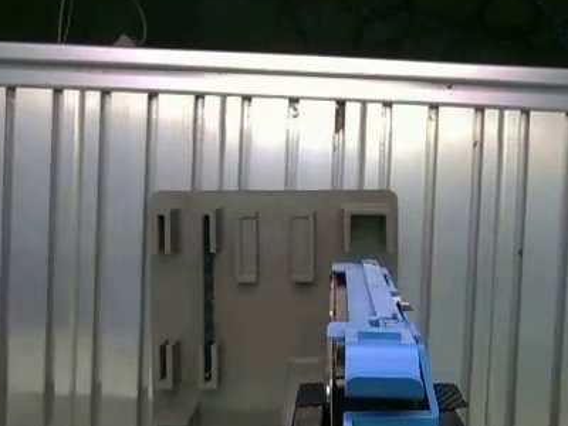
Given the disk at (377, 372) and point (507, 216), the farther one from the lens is point (507, 216).
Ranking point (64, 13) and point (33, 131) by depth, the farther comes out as point (64, 13).
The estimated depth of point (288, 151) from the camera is 48.6 centimetres.
